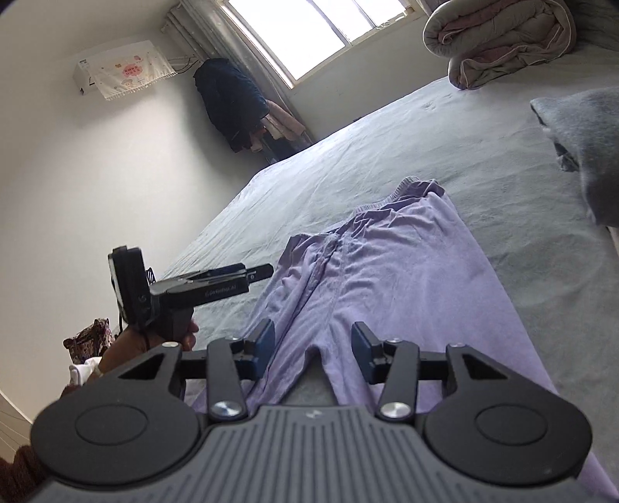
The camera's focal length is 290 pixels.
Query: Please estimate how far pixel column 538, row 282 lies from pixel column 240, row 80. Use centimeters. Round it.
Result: About 269 centimeters
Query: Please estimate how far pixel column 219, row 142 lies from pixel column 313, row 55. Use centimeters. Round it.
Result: About 122 centimeters
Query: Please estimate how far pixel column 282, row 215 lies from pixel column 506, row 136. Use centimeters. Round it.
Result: About 54 centimeters
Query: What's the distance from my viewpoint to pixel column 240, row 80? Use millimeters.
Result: About 2173 millimeters
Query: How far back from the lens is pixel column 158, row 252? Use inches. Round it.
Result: About 74 inches
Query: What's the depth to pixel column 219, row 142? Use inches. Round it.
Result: About 98 inches
